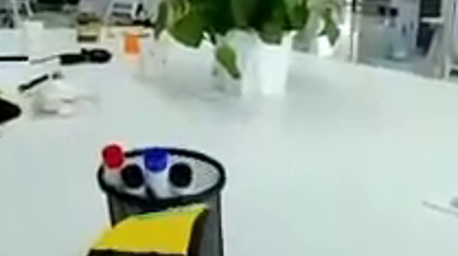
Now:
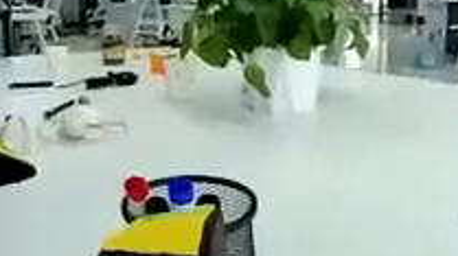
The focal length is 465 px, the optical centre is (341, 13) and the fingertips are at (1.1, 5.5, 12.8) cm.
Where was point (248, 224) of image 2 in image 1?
[217, 196]
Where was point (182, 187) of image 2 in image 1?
[156, 156]
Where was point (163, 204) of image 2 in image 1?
[138, 172]
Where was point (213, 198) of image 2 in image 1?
[185, 169]
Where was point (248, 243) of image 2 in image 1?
[217, 215]
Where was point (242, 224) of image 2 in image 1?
[210, 195]
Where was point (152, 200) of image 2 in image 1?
[128, 168]
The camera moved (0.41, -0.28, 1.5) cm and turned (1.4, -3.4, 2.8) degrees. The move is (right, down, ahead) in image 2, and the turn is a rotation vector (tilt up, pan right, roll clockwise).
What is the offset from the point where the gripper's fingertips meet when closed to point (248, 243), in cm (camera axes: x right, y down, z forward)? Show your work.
In image 1: (217, 215)
Lens distortion: too large to triangulate
Depth ~ 26.0 cm
Right of the camera ~ -5.8 cm
Down from the camera ~ 14.4 cm
Offset = (right, down, depth) - fingertips = (-5.8, 14.4, 26.0) - (1.1, 5.5, 12.8) = (-6.9, 8.9, 13.2) cm
Would the fingertips close on that exact spot? no
